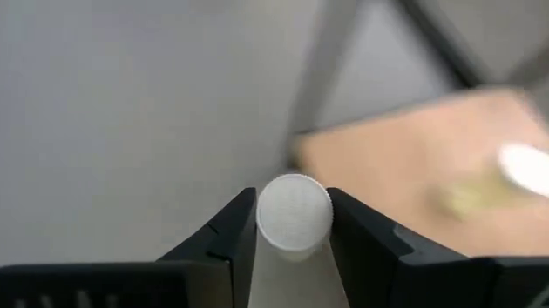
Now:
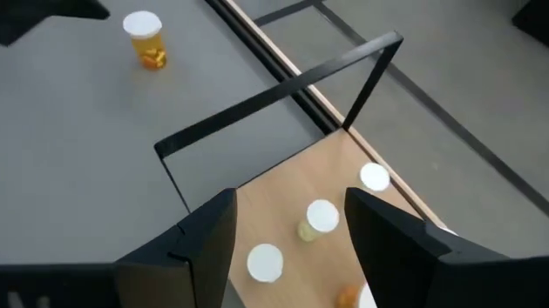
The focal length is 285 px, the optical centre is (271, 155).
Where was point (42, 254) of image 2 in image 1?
[97, 142]
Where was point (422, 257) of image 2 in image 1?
on the gripper
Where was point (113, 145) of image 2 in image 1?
[203, 44]
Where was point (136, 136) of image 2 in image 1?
[231, 40]
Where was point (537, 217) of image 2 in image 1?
out of view
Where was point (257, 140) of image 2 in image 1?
[379, 81]
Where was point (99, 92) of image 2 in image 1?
out of view
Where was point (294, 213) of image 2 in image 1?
[440, 174]
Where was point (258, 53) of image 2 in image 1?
out of view
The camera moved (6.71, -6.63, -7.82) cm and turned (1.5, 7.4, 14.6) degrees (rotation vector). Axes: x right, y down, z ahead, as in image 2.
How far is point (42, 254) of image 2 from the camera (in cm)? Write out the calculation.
Same point in image 1: (97, 142)
Lens distortion: small
Corrected for the turn = (97, 142) rotated by (-1.5, -7.4, -14.6) degrees = (46, 202)
Disparity in y = 202 − 254 = -52 px
Pixels from centre = 202 − 155 = 47 px
Depth = (focal length × move down − pixels from centre × move ahead) / disparity = (285 × (-6.63) − 47 × (-7.82)) / (-52) = (-1889.55 − (-367.54)) / (-52) = -1522.01 / (-52) = 29.3 cm
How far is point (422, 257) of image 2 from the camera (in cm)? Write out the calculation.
Same point in image 1: it moves with the camera, so can't triangulate
Depth by eye ≈ 6.2 cm
